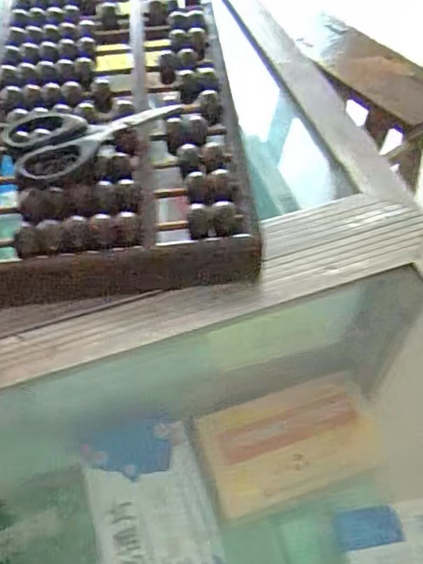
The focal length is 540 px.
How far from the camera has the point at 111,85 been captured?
1.324 ft

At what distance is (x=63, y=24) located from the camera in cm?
44.3

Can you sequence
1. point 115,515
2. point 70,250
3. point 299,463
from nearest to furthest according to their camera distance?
1. point 70,250
2. point 115,515
3. point 299,463

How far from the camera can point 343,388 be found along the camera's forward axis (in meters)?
0.480

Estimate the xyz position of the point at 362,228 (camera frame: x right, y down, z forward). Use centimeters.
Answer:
(9.7, -3.5, 35.2)

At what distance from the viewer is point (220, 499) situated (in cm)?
43.4

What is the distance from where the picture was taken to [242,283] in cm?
32.6

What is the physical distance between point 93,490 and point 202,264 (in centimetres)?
21.1

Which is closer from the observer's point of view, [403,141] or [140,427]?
[140,427]

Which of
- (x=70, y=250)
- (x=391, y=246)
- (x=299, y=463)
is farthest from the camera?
(x=299, y=463)

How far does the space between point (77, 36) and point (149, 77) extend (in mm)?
76

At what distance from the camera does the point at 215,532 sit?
0.413m

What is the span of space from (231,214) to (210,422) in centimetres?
21.9

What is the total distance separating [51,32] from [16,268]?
23.3 centimetres

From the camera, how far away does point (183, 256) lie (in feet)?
1.028

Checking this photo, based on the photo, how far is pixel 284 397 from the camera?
0.481 m

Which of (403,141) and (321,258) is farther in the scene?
(403,141)

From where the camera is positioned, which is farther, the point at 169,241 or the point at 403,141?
the point at 403,141

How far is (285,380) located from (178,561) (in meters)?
0.177

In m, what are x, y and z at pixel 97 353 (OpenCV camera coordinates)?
(-0.063, 0.040, 0.301)

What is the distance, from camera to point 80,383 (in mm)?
414

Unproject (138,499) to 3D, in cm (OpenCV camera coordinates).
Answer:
(-5.5, 16.4, 40.4)

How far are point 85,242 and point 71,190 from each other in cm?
3.9
